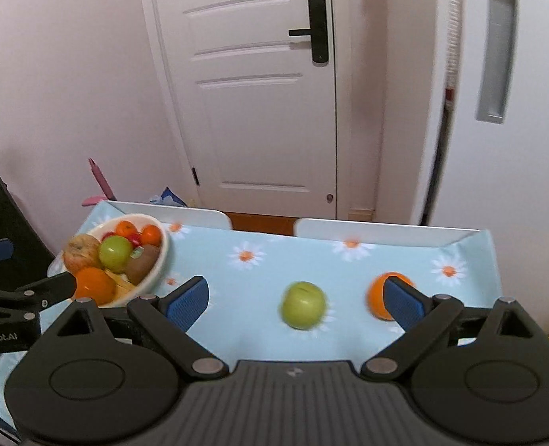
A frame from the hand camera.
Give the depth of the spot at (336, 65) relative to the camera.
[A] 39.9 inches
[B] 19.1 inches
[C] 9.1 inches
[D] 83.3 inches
A
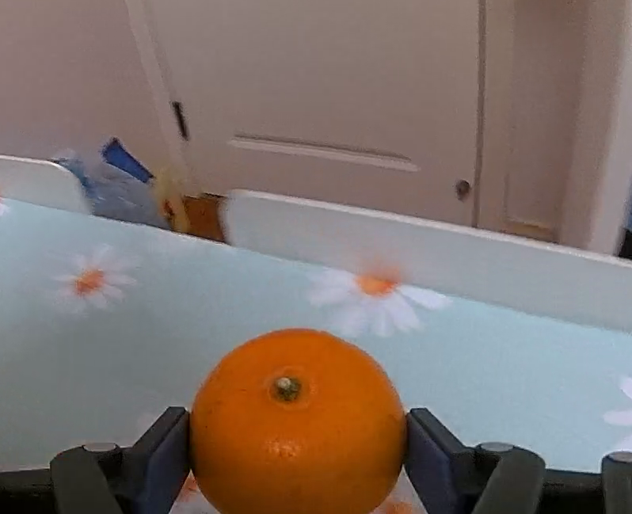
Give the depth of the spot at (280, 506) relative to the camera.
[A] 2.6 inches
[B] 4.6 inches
B
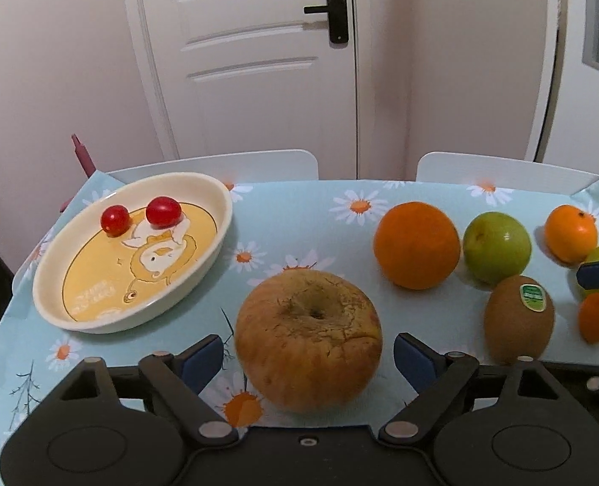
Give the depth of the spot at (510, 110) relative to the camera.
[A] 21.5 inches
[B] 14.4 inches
B
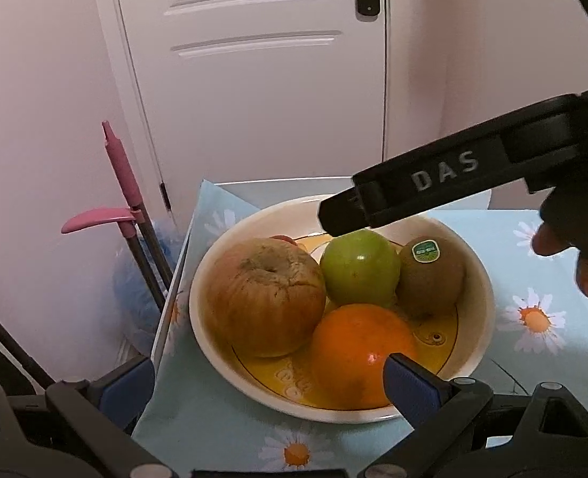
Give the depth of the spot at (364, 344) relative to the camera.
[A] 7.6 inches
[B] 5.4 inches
A
